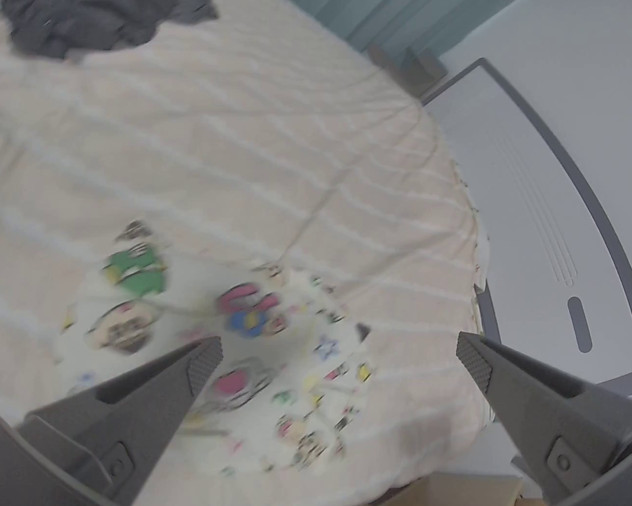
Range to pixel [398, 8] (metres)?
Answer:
0.941 m.
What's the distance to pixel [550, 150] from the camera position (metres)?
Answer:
0.602 m.
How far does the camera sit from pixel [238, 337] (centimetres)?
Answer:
19.2 cm.
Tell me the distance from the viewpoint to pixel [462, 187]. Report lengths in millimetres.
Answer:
613 mm.
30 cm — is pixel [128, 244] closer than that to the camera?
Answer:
Yes.
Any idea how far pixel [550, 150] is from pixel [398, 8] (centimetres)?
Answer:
112.2 cm.
